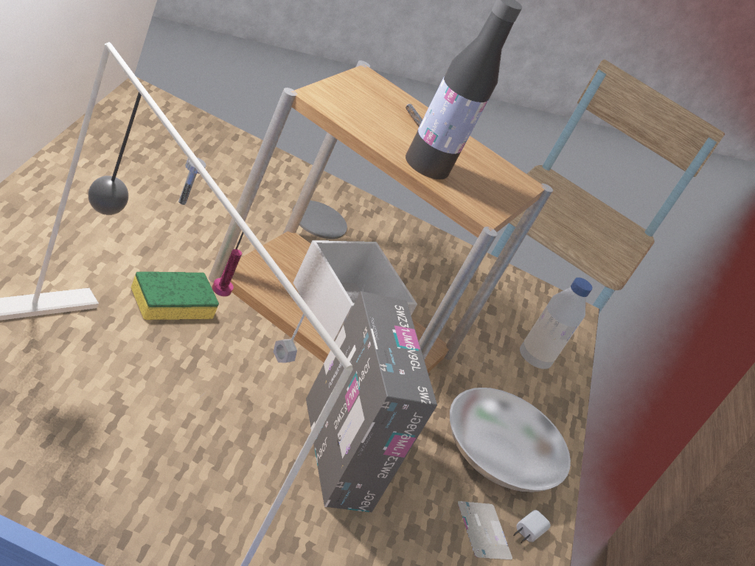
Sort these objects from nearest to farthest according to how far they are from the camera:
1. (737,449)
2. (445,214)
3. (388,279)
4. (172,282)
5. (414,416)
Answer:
(414,416), (445,214), (172,282), (388,279), (737,449)

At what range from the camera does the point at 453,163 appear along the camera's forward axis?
1.334m

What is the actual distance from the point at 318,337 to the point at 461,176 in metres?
0.312

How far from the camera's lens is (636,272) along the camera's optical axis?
4146 millimetres

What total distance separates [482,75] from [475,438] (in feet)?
1.681

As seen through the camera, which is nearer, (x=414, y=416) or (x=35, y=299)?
(x=414, y=416)

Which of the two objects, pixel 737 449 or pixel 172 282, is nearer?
pixel 172 282

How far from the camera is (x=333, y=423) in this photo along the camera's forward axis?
131.1 cm

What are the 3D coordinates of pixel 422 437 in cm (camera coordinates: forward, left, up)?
(145.4, -6.1, -20.8)

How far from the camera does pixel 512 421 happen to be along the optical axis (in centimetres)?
153.4

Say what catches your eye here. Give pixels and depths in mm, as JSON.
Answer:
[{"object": "bolt", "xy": [224, 282], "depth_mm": 1009}]

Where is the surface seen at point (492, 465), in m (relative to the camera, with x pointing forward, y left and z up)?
(1.460, -0.155, -0.246)

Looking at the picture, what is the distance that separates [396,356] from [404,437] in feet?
0.304

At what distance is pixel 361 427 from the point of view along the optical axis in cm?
123.0

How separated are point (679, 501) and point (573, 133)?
8.780ft

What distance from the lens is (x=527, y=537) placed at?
4.495ft

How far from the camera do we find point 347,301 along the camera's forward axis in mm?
1456

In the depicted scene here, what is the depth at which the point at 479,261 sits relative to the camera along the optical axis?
130.8cm
